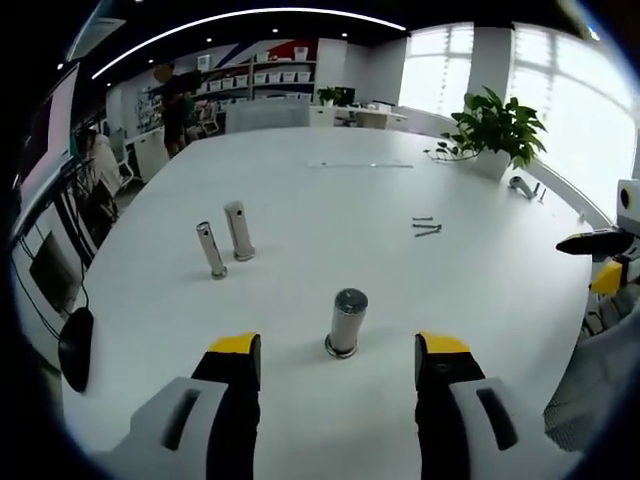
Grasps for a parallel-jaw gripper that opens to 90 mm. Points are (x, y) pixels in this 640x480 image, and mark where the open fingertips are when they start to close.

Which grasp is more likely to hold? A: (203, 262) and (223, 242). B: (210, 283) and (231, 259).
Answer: A

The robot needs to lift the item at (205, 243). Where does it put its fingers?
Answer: [[203, 262], [217, 239]]

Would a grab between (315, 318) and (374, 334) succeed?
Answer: Yes

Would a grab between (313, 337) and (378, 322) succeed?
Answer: Yes

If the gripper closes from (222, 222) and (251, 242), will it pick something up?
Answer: Yes

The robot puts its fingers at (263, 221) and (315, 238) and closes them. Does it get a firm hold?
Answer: No

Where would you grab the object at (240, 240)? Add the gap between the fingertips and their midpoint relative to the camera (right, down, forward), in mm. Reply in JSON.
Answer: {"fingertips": [[220, 235], [257, 225]], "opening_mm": 41, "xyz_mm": [-100, -15, 206]}

